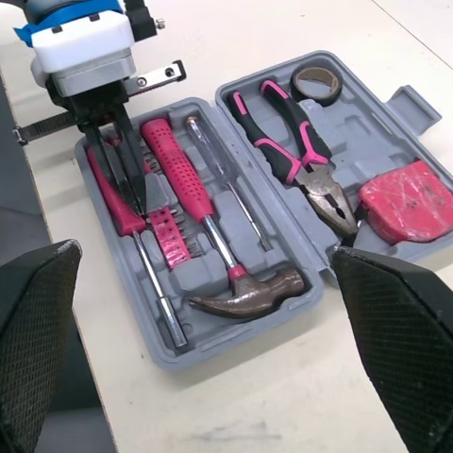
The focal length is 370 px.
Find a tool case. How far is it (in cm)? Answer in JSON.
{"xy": [371, 136], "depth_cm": 29.4}
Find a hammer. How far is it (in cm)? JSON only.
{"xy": [256, 297], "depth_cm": 23.7}
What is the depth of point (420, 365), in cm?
6.7
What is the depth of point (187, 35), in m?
0.378
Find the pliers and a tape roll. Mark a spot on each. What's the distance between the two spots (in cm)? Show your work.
Pliers: pixel (308, 172), depth ≈ 28.6 cm
Tape roll: pixel (308, 73), depth ≈ 32.7 cm
Difference in the image plane ≈ 9.7 cm
Depth difference = 32.7 - 28.6 = 4.1 cm
Total distance = √(difference in the image plane² + depth difference²) = √(9.7² + 4.1²) = 10.5 cm
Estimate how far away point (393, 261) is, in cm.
8.1
